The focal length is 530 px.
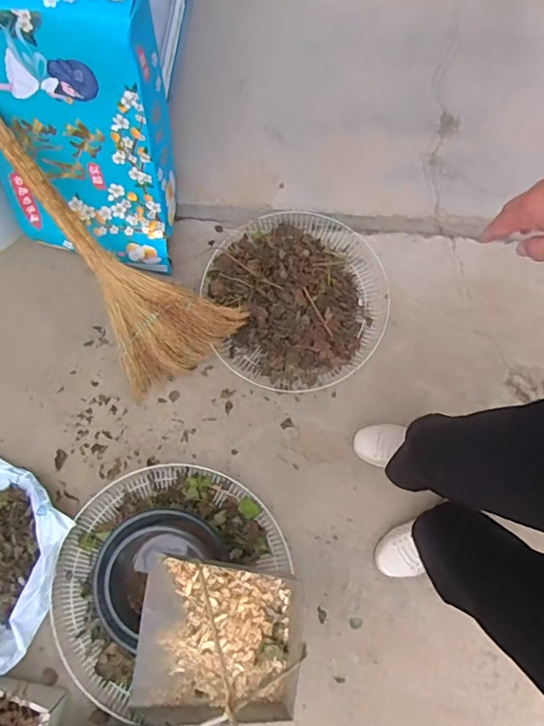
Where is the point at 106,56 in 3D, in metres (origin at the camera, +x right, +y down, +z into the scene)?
(-0.275, -0.510, 0.854)

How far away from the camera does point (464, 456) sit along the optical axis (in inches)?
24.84

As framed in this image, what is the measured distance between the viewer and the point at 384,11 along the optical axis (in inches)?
49.08

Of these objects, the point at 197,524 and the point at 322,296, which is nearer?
the point at 197,524

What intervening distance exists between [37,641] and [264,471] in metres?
0.57

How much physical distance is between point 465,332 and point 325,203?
0.43 meters

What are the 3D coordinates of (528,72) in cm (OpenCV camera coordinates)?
(60.8, -68.9, 125.6)

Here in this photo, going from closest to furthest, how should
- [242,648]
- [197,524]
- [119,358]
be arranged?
1. [242,648]
2. [197,524]
3. [119,358]

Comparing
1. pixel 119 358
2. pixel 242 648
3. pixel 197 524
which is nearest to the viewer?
pixel 242 648

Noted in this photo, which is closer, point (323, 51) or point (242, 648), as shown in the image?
point (242, 648)

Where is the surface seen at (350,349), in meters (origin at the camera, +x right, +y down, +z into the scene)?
(0.174, -0.032, 1.178)

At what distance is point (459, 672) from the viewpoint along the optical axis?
108.2 centimetres

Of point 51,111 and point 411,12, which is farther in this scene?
point 411,12

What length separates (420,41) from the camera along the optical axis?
4.137ft

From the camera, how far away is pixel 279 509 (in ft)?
3.73

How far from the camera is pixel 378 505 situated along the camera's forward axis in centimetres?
115.6

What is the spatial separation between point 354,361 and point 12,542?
0.82 meters

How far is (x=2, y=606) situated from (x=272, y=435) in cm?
65.3

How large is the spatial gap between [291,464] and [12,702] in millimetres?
677

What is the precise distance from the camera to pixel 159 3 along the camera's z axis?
1.22 metres

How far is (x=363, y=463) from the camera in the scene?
117.4 centimetres

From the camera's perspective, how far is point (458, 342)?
1214 mm

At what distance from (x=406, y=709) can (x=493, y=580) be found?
20.83 inches
